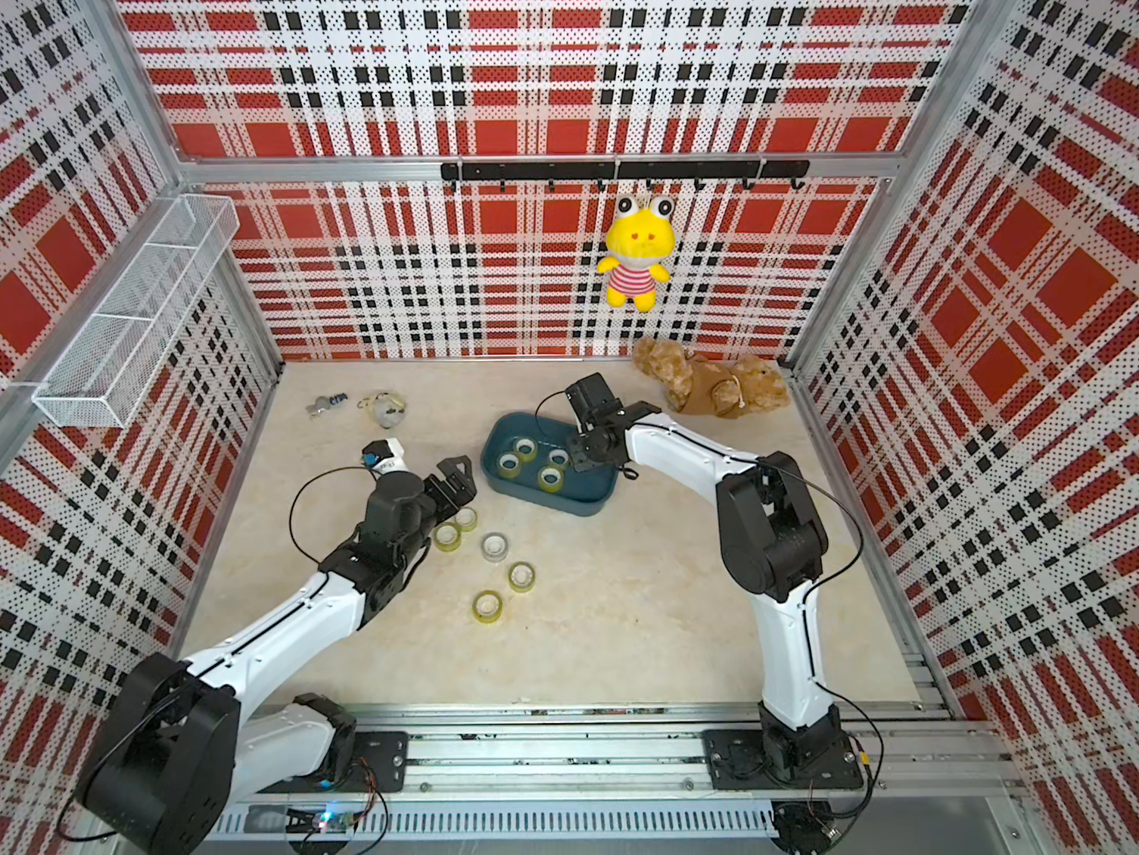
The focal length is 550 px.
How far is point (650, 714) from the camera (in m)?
0.814
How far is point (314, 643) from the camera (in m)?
0.537
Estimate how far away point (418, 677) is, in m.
0.830
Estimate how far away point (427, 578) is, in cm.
91.9
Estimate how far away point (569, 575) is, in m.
0.928
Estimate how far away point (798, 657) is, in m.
0.607
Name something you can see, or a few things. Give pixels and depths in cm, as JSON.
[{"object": "yellow tape roll", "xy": [487, 607], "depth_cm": 89.0}, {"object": "clear tape roll", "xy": [494, 546], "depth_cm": 95.3}, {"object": "small metal blue keychain", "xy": [322, 404], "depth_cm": 114.5}, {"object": "brown plush bear toy", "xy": [691, 386], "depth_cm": 107.9}]
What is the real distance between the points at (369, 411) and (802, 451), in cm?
86.7
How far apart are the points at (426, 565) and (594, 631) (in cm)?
31.6
